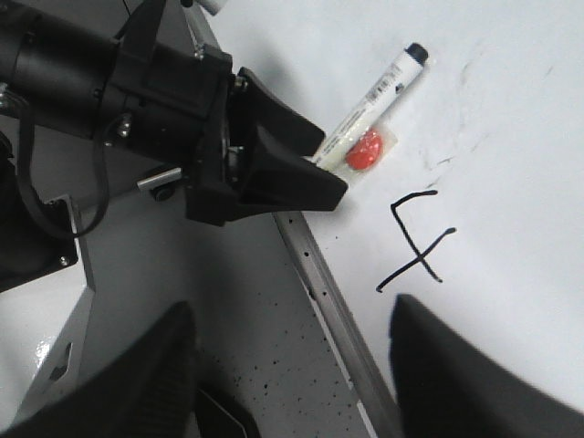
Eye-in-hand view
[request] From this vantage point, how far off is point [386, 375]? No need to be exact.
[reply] 28 cm
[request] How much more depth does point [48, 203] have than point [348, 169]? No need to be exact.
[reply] 13 cm
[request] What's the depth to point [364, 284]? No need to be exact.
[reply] 29 cm
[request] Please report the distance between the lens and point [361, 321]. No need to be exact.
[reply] 29 cm
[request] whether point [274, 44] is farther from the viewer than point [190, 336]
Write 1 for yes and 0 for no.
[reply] 1
